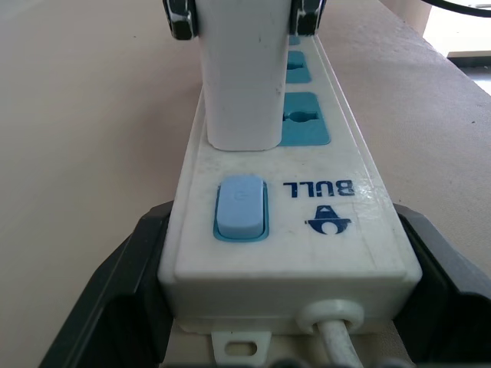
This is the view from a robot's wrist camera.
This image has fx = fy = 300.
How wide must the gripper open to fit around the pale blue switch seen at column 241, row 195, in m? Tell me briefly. Somewhere near 0.011 m.
